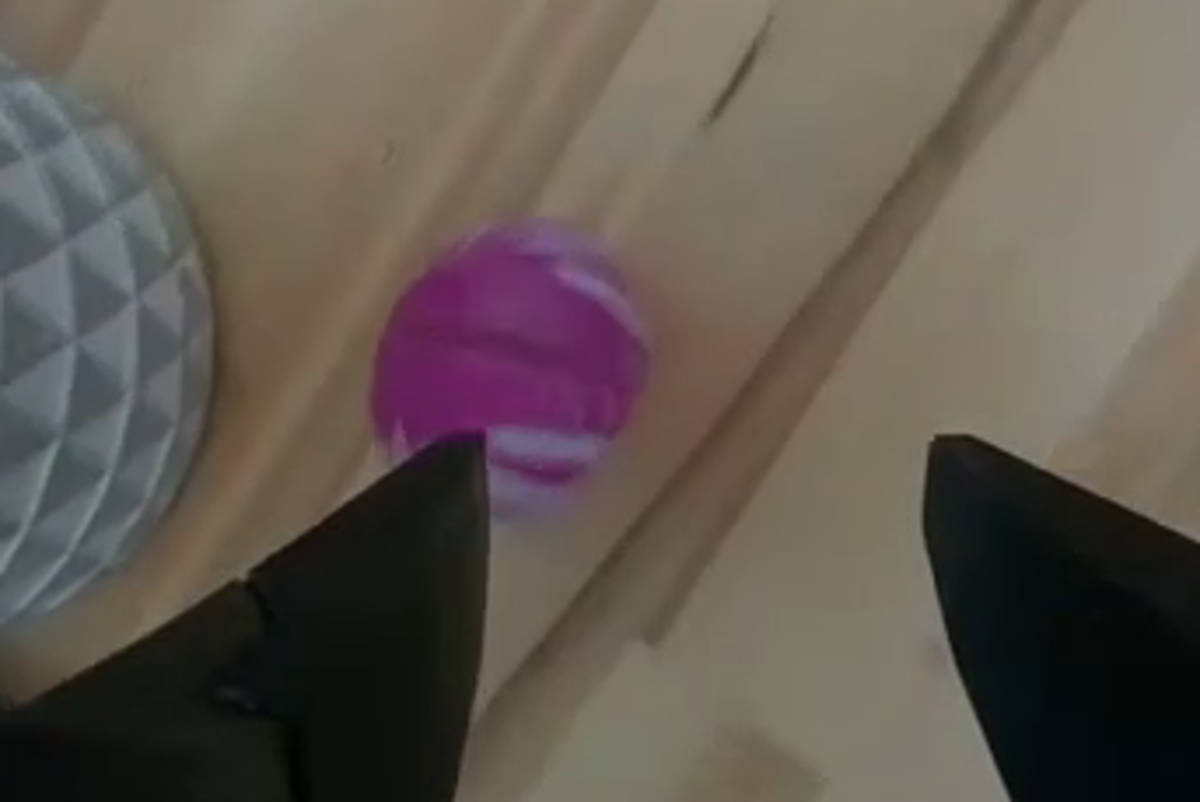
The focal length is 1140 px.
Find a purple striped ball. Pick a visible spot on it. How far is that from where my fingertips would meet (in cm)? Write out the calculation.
Where the fingertips would meet: pixel (710, 495), depth ≈ 11.0 cm
Purple striped ball: pixel (509, 358), depth ≈ 19.3 cm
Ahead = object depth − fingertip depth = 19.3 − 11.0 = 8.3 cm
Right of the fingertips ≈ -2.7 cm
Down from the fingertips ≈ -0.9 cm
Total distance = √(ahead² + right² + down²) = √(8.3² + (-2.7)² + (-0.9)²) = 8.8 cm
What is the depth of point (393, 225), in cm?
24.3
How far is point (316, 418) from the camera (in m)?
0.24
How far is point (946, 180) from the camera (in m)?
0.22
